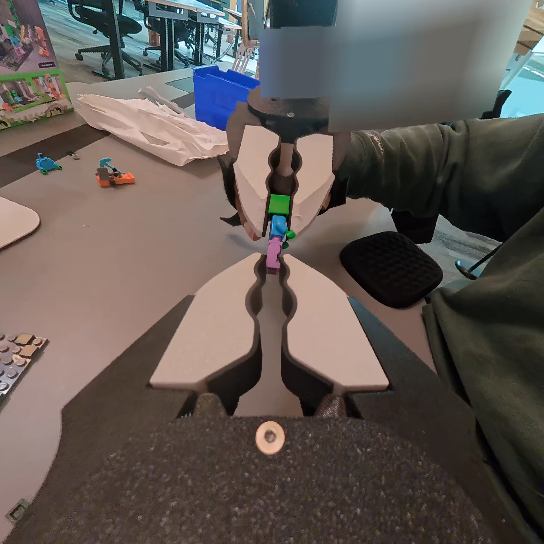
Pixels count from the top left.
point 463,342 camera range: 9.8 inches
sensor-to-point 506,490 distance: 7.5 inches
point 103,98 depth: 16.6 inches
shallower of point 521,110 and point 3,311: point 3,311
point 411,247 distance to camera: 16.3 inches
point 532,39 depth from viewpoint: 180.5 inches
